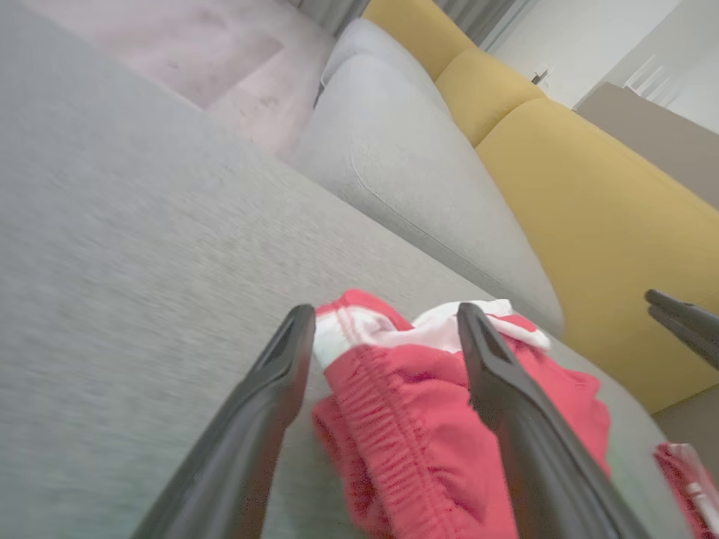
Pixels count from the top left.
Query: Range to the yellow back cushion at <615, 209>?
Result: 80.4 cm.
Query: Verify: the pale grey seat cushion at <414, 164> has smaller depth from the camera than the spot at <49, 170>. Reply YES or NO.
Result: NO.
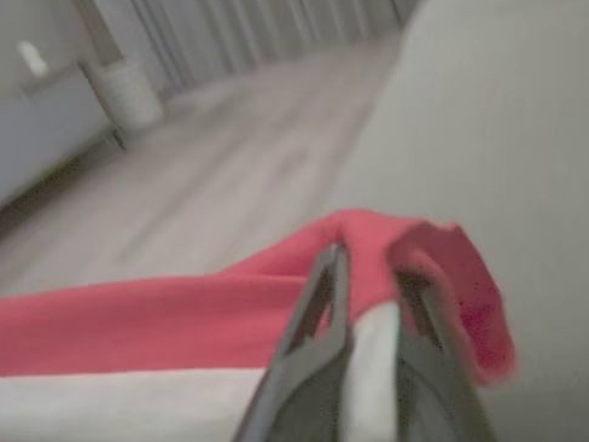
Query: Range to the pale wood floor at <214, 190>?
Result: 209.1 cm.
Query: Verify: the spot at <237, 56> has smaller depth from the camera than the spot at <478, 56>. Reply YES or NO.
Result: NO.
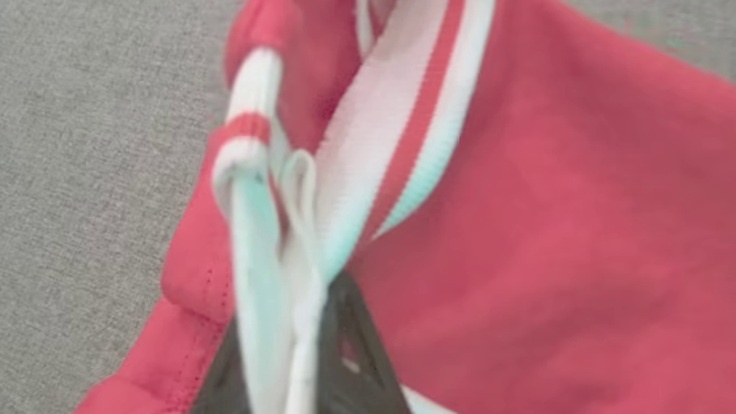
Query: Range to the red fabric at <697, 240>?
Result: 15.6 cm.
Query: Verify: the spot at <268, 175> has smaller depth from the camera than the spot at <193, 77>. Reply YES or NO.
Result: YES.
